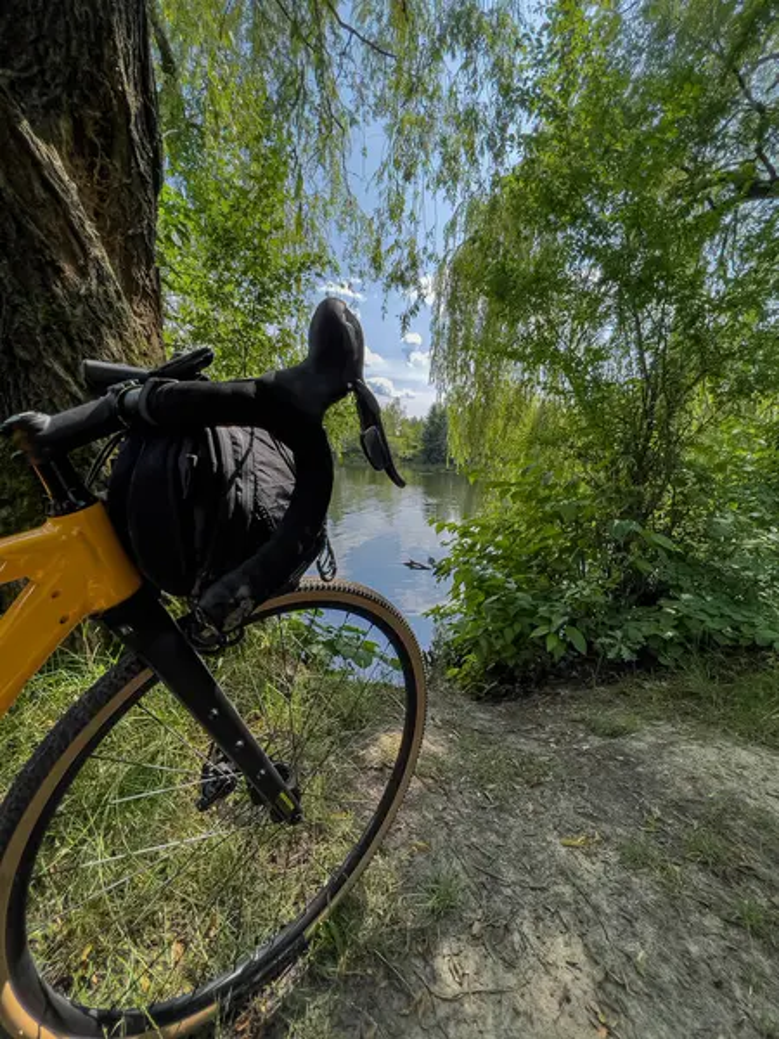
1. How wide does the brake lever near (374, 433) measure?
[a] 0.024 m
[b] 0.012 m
[a]
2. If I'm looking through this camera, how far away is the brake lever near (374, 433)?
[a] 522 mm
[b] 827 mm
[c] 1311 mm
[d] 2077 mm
[a]
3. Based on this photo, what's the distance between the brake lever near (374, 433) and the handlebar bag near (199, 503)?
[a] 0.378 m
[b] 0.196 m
[b]
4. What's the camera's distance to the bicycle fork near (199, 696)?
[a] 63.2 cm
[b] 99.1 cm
[a]
